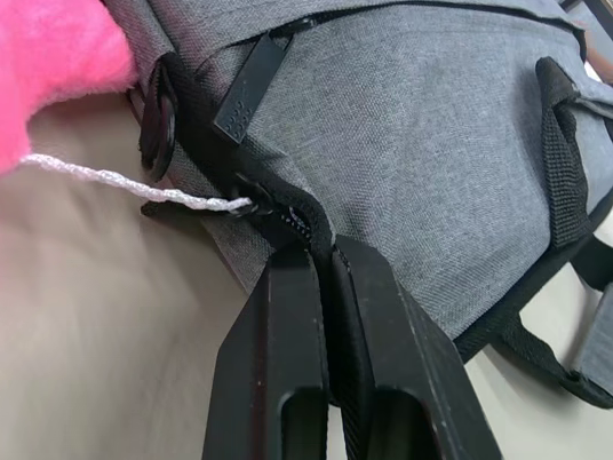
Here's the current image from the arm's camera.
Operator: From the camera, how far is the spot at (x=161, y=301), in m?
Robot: 0.115 m
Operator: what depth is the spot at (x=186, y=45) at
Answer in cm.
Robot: 10.1 cm
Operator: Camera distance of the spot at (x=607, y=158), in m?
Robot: 0.209 m
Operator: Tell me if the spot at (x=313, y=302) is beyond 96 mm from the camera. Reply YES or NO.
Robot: NO
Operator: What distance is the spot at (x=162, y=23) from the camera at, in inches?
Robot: 4.0 in
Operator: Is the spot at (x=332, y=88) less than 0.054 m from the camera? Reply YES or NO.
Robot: NO
